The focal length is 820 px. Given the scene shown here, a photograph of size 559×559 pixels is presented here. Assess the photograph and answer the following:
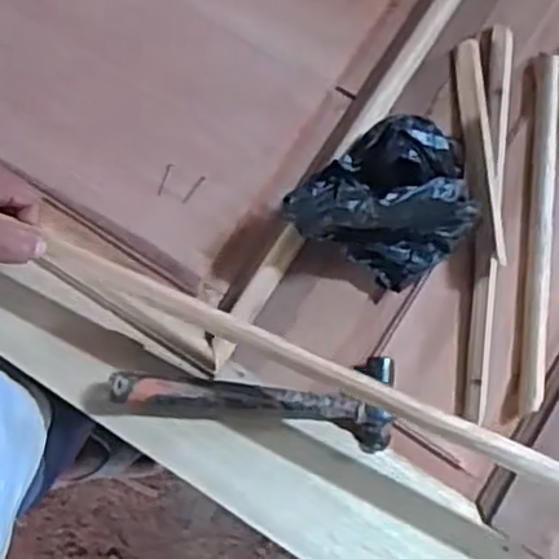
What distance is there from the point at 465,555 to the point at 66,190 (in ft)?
1.557

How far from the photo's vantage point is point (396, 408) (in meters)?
0.649

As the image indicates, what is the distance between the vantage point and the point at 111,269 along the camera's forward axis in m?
0.660

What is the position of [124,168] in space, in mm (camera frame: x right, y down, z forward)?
(-147, -105, 766)

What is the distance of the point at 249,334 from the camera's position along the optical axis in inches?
25.71

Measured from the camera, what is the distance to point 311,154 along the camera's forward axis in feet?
2.591

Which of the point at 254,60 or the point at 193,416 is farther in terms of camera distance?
the point at 254,60

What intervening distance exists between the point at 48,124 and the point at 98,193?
0.083 metres

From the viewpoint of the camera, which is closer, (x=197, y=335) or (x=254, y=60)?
(x=197, y=335)

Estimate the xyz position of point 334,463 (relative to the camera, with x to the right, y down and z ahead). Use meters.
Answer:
(0.046, 0.160, 0.730)

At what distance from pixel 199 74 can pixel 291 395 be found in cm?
32.6

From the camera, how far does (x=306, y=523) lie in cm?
71.4

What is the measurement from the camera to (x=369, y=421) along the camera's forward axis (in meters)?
0.721

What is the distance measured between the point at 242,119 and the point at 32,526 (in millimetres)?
998

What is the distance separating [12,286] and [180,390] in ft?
0.596

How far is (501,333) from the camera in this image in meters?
0.745

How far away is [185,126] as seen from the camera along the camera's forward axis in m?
0.785

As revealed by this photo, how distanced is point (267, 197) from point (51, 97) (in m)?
0.229

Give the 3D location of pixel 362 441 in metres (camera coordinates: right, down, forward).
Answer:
(0.070, 0.140, 0.727)

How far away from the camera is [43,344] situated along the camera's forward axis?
716 millimetres

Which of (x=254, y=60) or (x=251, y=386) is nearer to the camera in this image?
(x=251, y=386)
